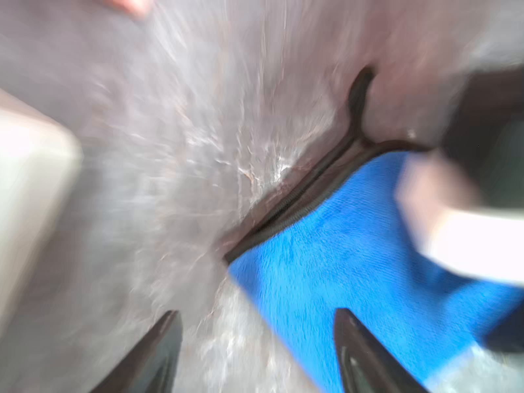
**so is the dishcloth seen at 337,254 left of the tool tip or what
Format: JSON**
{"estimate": false}

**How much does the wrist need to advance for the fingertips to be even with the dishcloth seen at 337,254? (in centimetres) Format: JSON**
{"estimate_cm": 6.7}

